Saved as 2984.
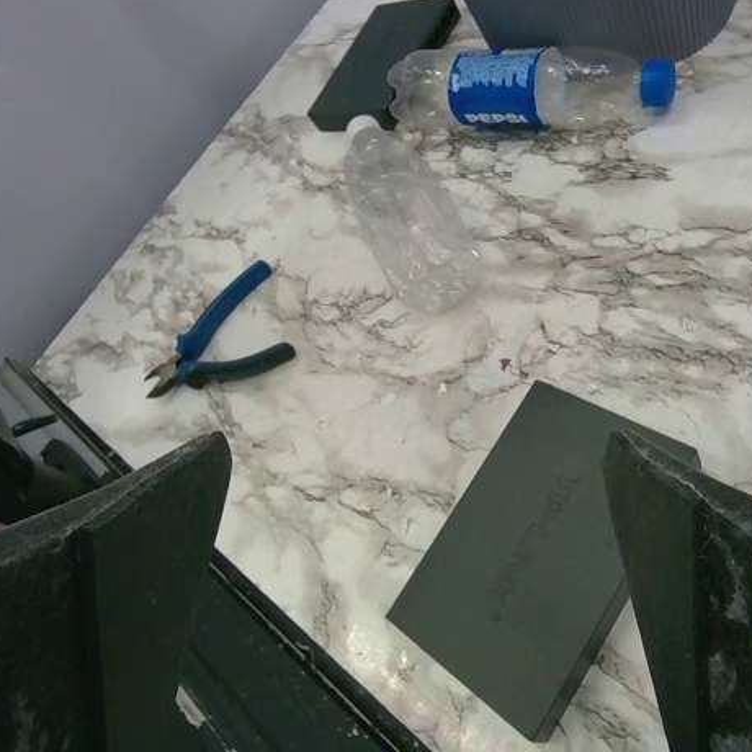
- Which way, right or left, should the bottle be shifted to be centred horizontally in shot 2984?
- left
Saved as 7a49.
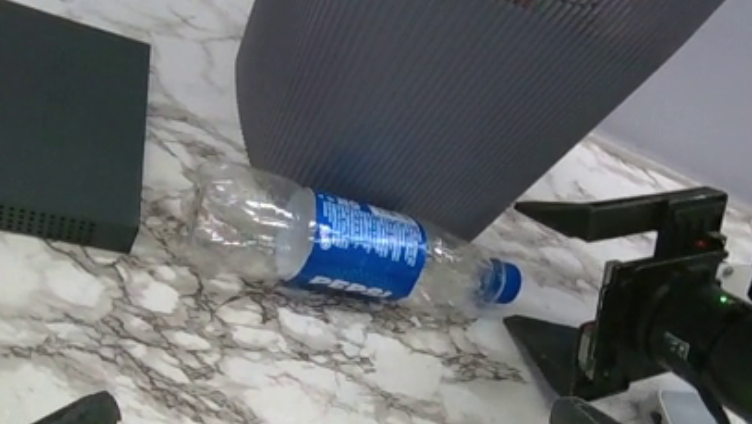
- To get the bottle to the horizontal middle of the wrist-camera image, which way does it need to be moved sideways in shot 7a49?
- right
